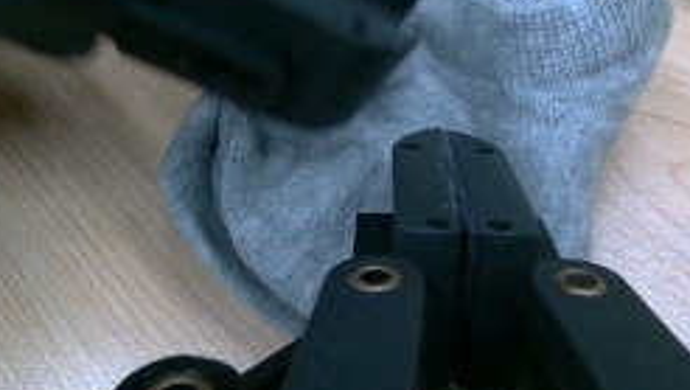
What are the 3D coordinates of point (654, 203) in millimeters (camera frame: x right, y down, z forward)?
(61, 2, 115)

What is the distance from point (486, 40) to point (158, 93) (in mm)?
84

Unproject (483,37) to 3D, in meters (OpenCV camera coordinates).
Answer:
(0.022, -0.025, 0.093)

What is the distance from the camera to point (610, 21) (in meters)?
0.089

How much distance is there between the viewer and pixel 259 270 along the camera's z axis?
99mm

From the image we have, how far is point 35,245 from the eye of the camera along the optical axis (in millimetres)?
129

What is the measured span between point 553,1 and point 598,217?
47 millimetres

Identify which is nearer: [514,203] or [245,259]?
[514,203]

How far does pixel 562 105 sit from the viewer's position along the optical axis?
0.093 metres

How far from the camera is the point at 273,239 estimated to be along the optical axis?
0.321 ft

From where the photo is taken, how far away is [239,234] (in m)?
0.100

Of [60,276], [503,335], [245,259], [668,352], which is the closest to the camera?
[668,352]

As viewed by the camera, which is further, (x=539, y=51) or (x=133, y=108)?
(x=133, y=108)

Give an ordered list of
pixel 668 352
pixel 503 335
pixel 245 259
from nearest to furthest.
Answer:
pixel 668 352
pixel 503 335
pixel 245 259

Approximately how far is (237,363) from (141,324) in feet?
0.085

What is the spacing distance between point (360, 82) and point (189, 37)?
2.4 centimetres

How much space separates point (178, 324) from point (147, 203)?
2.8 centimetres

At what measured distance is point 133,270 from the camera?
0.404 ft

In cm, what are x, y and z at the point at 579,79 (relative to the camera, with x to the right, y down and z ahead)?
(3.7, -1.8, 9.3)

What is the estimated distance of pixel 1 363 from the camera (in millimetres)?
117

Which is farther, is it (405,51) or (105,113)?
(105,113)

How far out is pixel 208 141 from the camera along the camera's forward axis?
0.099 metres

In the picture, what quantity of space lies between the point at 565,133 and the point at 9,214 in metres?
0.113
